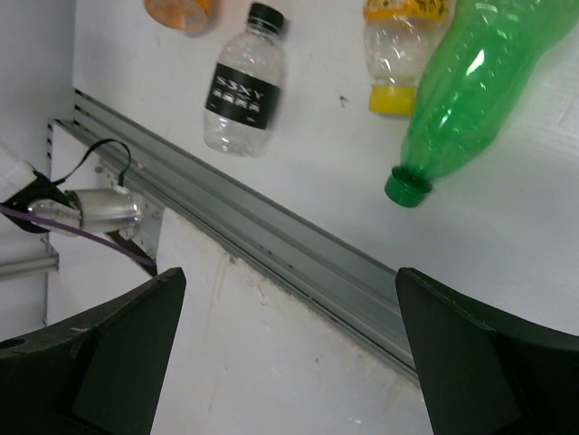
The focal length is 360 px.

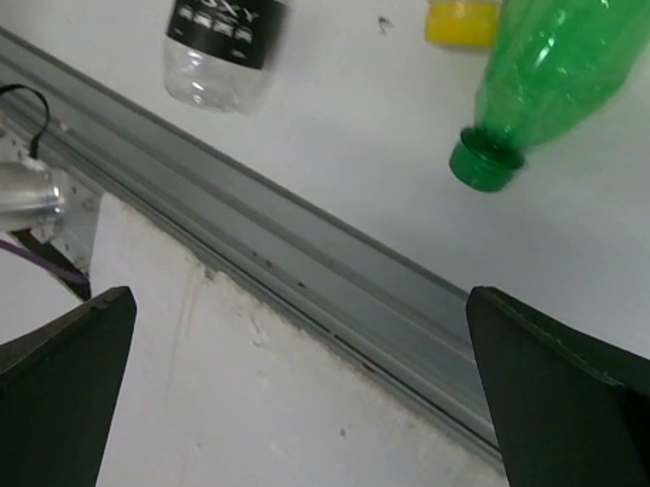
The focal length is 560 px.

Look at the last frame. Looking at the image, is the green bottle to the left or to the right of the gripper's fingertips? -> Right
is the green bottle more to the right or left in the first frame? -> Right
